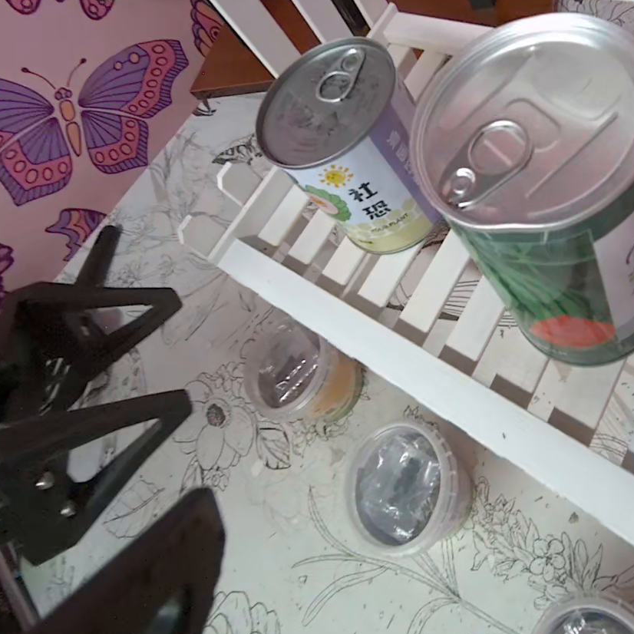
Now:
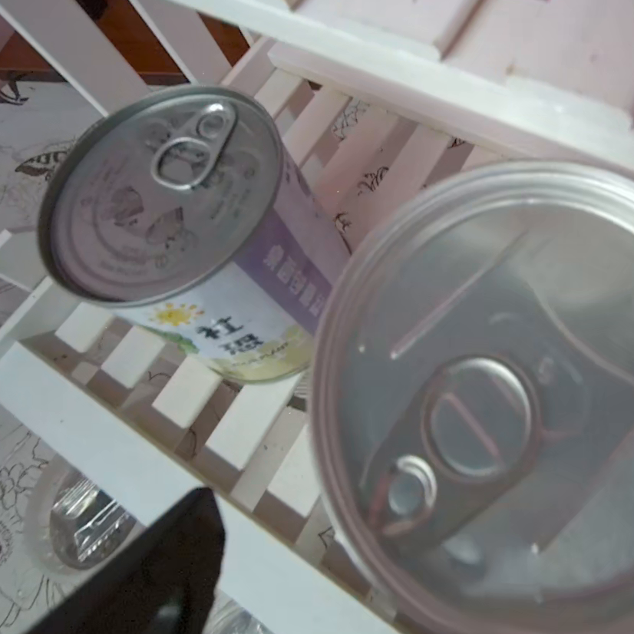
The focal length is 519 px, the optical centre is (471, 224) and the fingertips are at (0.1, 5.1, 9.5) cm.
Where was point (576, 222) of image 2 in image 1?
[550, 49]
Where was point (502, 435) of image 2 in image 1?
[512, 154]
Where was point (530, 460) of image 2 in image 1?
[527, 161]
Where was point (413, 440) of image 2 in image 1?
[464, 161]
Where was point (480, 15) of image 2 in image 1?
out of view
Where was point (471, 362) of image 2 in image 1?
[496, 123]
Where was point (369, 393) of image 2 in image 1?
[440, 146]
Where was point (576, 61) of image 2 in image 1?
out of view
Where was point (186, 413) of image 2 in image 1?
[344, 275]
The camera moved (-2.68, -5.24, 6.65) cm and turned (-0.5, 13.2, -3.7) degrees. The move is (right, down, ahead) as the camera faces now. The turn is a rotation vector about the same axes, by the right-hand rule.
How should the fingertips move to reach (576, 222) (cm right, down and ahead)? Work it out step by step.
Match in image 1: (550, 49)
Lens distortion: small, but non-square pixels can throw off triangulation
Depth by eye ≈ 9.6 cm
Right of the camera = (x - centre x) * depth / focal length = (576 - 471) * 9.6 / 519 = 1.9 cm
Down from the camera = (y - centre y) * depth / focal length = (222 - 224) * 9.6 / 519 = 0.0 cm
From the fingertips = (right, down, depth) - fingertips = (1.9, 0.0, 9.6) - (0.1, 5.1, 9.5) = (1.8, -5.1, 0.1) cm
Between the fingers? no
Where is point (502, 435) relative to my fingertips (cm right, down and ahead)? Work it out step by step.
Match in image 1: (512, 154)
Lens distortion: small
With the camera's turn undone = (512, 154) rotated by (0.5, -13.2, 3.7) degrees = (396, 148)
Parallax in y = 148 - 435 = -287 px
Pixels from centre = 148 - 224 = -76 px
Depth = (focal length * move down - pixels from centre * move ahead) / parallax = (519 * (-5.24) - (-76) * 6.65) / (-287) = (-2719.56 - (-505.4)) / (-287) = -2214.16 / (-287) = 7.7 cm
Right of the camera ≈ 0.5 cm
Down from the camera ≈ 2.9 cm
From the fingertips = (right, down, depth) - fingertips = (0.5, 2.9, 7.7) - (0.1, 5.1, 9.5) = (0.4, -2.2, -1.8) cm
Between the fingers? no
